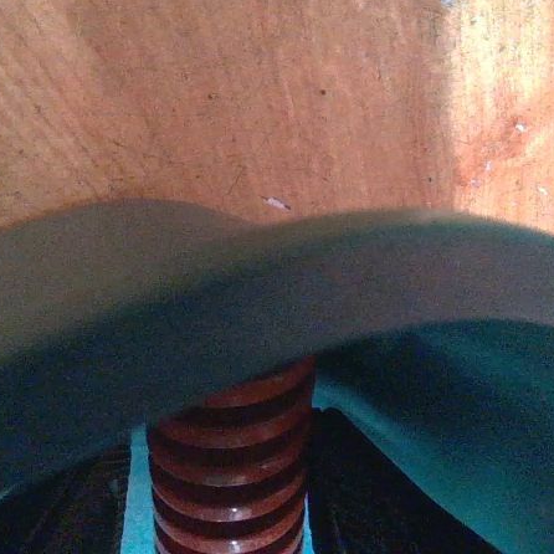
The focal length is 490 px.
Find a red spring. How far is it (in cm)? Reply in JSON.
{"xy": [229, 457], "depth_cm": 7.6}
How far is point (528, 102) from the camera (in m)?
0.119
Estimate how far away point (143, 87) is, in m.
0.080
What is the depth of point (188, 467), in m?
0.077
